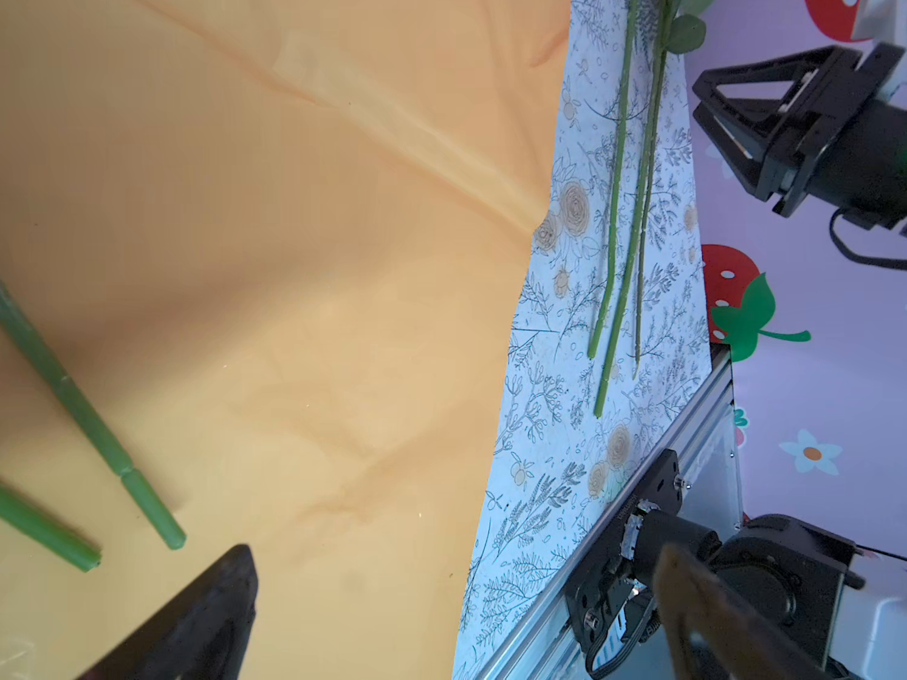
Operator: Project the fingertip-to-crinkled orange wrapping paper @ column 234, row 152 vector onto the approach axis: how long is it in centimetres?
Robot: 11.0
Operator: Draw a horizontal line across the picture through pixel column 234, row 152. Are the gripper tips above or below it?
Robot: below
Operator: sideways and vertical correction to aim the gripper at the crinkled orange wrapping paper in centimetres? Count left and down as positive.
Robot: [+8.5, -7.5]
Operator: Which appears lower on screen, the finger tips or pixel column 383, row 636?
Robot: pixel column 383, row 636
